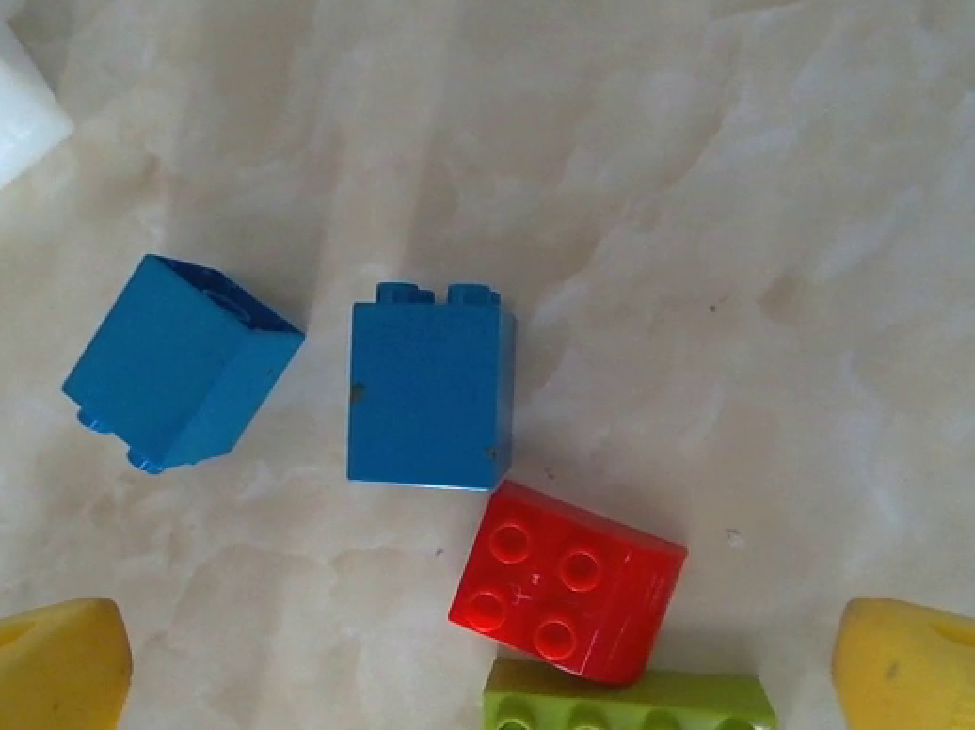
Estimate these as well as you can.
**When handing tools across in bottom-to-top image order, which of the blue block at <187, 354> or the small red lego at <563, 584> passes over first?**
the small red lego

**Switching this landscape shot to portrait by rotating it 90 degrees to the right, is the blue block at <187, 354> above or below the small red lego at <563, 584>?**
above

